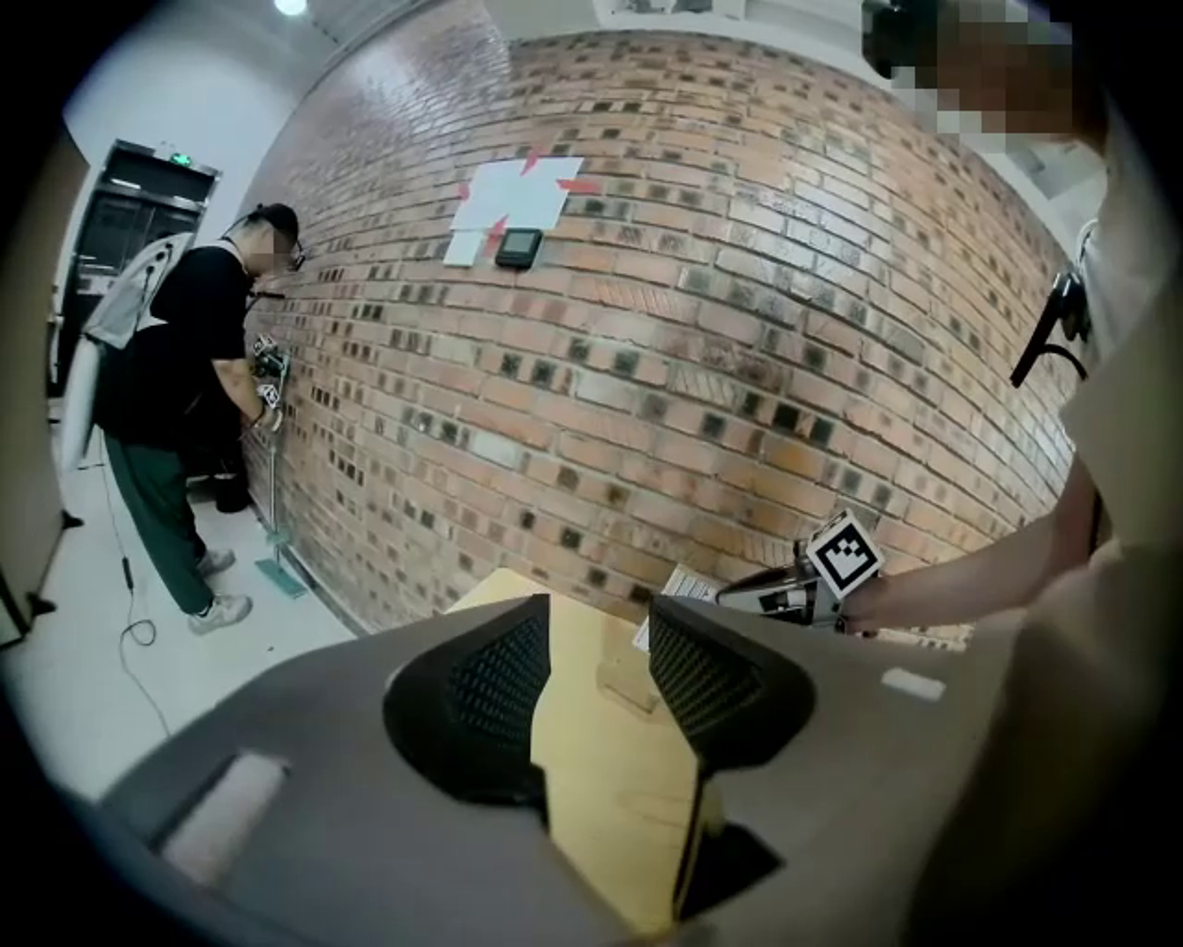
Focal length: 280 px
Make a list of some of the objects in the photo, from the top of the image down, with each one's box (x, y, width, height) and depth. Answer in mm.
- white paper sheet: [444, 229, 42, 37], 515 mm
- black square device: [495, 229, 47, 41], 479 mm

